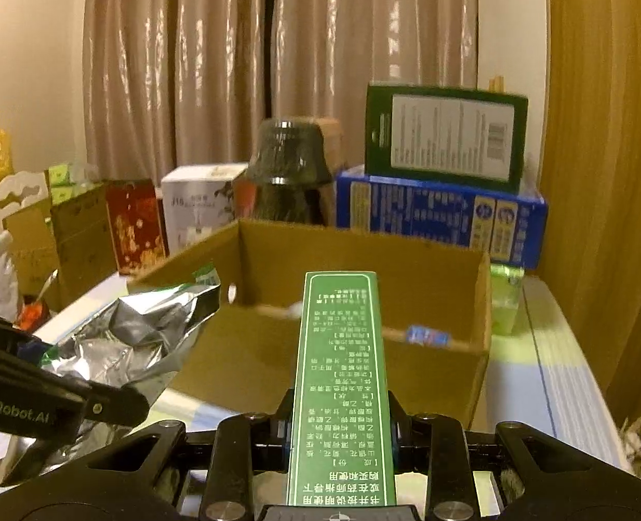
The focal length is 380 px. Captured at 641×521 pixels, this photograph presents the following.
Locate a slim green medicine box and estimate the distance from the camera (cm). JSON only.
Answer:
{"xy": [342, 388], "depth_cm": 10.5}

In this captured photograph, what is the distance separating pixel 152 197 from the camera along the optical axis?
60.1 cm

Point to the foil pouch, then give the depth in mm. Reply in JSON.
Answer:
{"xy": [142, 331], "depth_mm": 187}

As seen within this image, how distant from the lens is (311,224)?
1.839 feet

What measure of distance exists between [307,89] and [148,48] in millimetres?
766

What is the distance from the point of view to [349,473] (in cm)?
8.4

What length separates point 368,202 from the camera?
1.673 feet

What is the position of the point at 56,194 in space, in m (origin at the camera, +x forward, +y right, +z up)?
(1.285, -1.056, 0.294)

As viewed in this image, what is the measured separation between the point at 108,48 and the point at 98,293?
63.24 inches

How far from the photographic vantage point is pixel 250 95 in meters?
1.462

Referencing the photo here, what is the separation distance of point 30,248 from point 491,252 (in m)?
1.307

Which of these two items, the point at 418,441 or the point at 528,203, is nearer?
the point at 418,441

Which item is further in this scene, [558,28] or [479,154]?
[558,28]

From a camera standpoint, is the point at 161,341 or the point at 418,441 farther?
the point at 161,341

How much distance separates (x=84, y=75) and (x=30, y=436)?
6.916 ft

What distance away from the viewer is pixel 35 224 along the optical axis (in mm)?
1008

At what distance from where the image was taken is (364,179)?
19.75 inches

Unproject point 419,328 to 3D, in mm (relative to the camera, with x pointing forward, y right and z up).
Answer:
(449, 118, -79)

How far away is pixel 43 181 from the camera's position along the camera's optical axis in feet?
4.320
